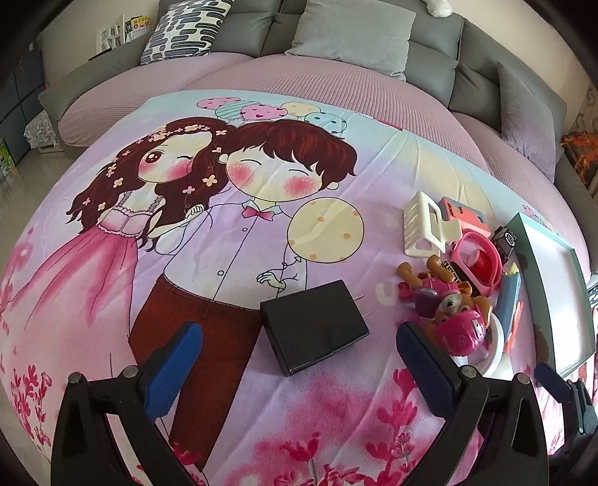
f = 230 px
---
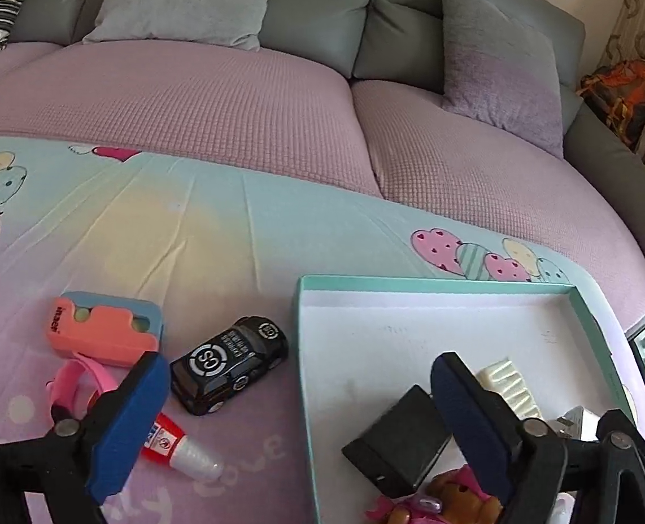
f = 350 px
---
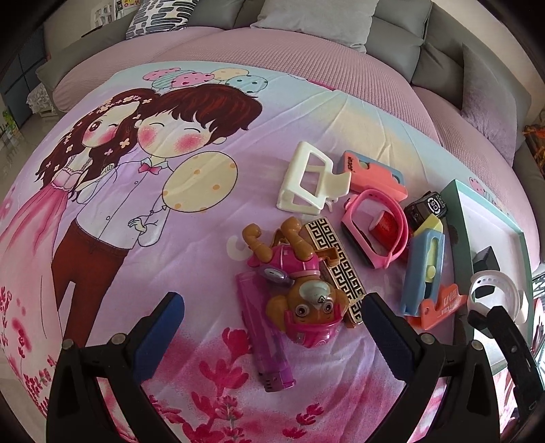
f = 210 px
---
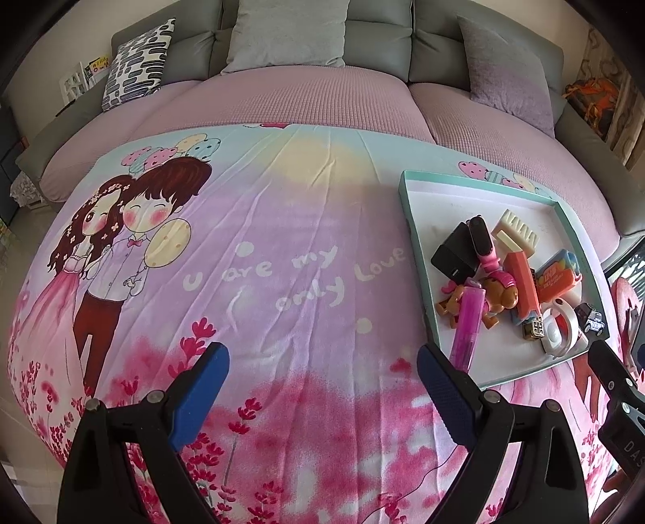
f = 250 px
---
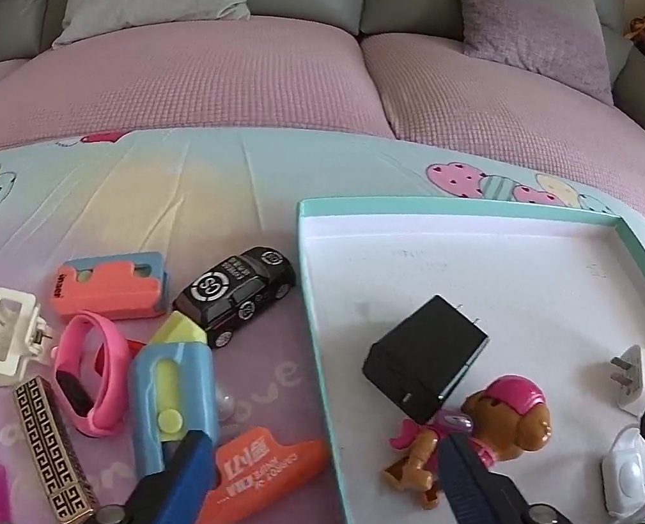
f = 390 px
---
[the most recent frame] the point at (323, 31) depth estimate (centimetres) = 69.3
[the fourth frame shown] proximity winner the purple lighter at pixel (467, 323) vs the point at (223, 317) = purple lighter at pixel (467, 323)
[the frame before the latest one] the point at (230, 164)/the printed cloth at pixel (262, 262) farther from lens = point at (230, 164)
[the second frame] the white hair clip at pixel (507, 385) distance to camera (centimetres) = 17.0
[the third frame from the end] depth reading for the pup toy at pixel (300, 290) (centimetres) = 10.8
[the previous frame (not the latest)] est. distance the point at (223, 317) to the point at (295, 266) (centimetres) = 7.9
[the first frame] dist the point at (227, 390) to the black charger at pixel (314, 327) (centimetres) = 6.4
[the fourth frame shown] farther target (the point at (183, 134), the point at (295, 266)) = point at (183, 134)
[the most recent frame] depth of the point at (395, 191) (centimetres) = 29.8
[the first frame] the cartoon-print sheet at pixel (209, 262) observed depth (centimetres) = 15.4
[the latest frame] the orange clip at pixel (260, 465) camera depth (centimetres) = 13.9
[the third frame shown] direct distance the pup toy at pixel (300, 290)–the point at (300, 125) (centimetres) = 17.7
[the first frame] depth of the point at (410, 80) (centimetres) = 58.3
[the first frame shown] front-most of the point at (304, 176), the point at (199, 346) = point at (199, 346)
